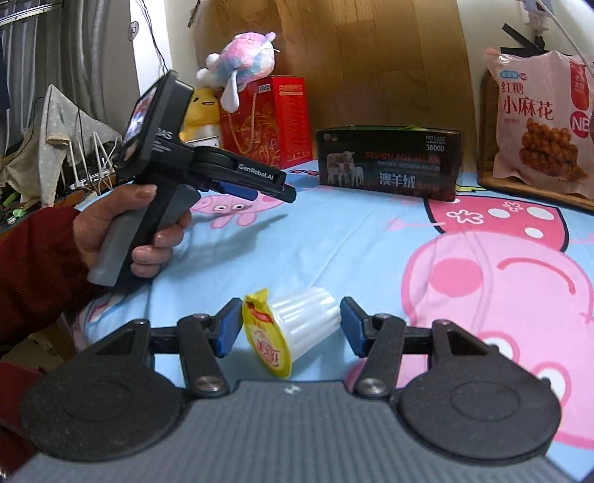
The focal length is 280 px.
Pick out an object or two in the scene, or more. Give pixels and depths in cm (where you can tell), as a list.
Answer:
- dark open-topped box [390,159]: 32.7 cm
- small jelly cup [297,330]: 11.3 cm
- brown tray [535,193]

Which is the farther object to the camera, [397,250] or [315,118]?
[315,118]

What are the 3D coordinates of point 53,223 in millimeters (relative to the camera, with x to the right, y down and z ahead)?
(-213, -14, 180)

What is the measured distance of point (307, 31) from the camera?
19.80 inches

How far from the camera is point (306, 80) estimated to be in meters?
0.57

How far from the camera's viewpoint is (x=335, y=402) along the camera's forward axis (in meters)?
0.05

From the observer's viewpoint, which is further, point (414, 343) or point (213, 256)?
point (213, 256)

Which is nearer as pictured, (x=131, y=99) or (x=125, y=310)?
(x=125, y=310)

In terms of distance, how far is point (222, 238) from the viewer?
11.46 inches

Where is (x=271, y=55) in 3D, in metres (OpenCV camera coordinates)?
(-0.043, -0.425, 0.541)

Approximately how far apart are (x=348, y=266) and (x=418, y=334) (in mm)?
129

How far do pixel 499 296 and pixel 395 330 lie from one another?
128 mm

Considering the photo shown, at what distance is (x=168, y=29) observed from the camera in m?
0.72

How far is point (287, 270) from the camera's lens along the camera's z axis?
0.732ft

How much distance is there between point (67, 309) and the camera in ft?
0.67

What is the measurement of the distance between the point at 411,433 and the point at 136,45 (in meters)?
1.08

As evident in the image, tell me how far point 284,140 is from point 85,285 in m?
0.46

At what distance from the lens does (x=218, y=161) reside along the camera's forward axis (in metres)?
0.20
